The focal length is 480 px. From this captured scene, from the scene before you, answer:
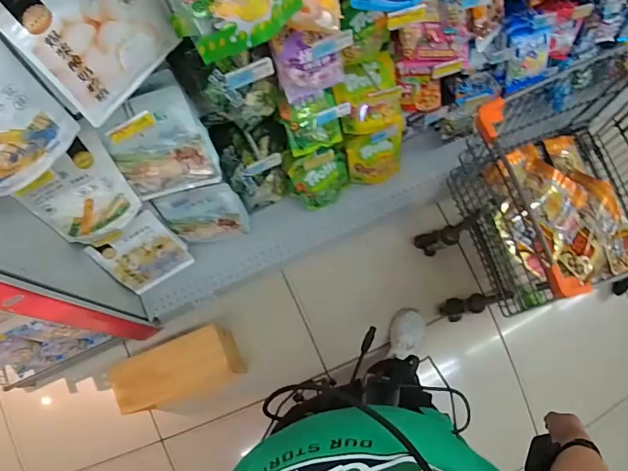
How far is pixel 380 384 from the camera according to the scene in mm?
588

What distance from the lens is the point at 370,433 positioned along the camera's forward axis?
0.417 m

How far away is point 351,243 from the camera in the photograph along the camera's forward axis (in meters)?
1.457

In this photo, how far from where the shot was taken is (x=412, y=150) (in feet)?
4.591

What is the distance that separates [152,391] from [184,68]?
0.863 m

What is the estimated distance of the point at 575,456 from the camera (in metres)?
0.478

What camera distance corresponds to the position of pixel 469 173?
3.237 feet

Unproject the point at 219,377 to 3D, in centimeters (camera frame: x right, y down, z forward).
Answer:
(-26.1, 39.9, 127.9)

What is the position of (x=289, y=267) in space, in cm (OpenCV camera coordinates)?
(-7.5, 9.7, 144.2)

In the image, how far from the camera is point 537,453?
52.2cm

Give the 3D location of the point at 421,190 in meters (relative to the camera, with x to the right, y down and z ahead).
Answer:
(0.339, -0.144, 1.467)

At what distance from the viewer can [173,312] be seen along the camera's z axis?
4.558 feet

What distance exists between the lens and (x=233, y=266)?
54.60 inches
